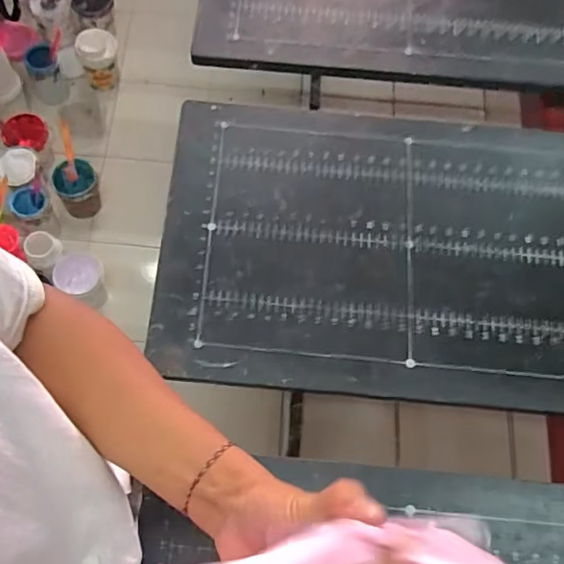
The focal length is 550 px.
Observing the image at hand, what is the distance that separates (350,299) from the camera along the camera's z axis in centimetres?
67.9

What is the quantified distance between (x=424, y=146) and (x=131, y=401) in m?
0.574

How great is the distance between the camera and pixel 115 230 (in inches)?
63.23

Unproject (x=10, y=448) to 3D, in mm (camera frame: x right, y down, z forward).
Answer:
(-153, 94, 288)

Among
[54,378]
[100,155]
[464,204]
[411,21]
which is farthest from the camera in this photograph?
[100,155]

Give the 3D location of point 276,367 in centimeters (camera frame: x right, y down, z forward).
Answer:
(-0.8, 10.2, 62.7)

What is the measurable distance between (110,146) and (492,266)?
1.292m

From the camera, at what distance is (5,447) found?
0.930ft

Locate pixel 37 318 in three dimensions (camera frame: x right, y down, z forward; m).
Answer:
(-0.170, 0.026, 0.368)

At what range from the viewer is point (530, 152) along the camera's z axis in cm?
79.0

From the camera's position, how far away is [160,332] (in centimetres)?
63.7

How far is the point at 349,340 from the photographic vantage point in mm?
658

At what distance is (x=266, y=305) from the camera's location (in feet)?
2.177

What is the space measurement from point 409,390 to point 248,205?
305mm

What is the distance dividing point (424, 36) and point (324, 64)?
0.148 m

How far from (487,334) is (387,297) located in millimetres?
123

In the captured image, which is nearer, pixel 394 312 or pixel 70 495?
pixel 70 495

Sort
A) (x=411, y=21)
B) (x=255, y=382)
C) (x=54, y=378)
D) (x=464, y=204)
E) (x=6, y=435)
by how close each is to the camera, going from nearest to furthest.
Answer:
(x=6, y=435)
(x=54, y=378)
(x=255, y=382)
(x=464, y=204)
(x=411, y=21)

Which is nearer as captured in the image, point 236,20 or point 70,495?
point 70,495

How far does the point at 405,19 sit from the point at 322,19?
116mm

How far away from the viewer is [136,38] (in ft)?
6.186

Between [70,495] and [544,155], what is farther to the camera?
[544,155]

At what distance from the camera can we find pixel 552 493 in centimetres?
59.6
